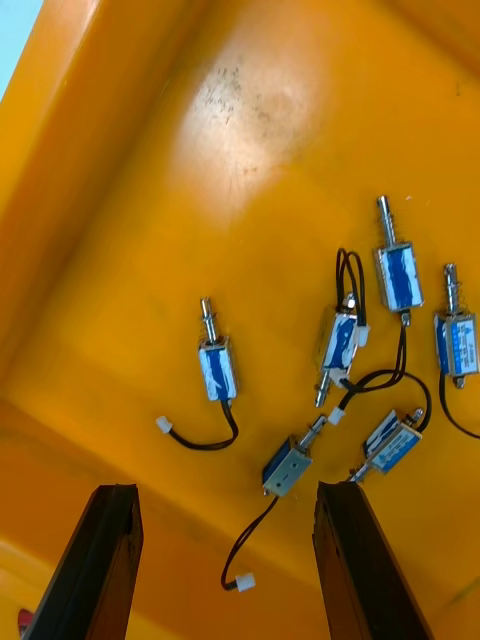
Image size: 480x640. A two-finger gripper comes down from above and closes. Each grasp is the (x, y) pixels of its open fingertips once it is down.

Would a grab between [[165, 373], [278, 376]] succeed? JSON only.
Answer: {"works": true}

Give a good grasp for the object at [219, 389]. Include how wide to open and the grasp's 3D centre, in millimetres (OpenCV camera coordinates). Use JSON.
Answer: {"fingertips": [[187, 380], [258, 371]], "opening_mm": 38, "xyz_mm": [-4, 35, 208]}

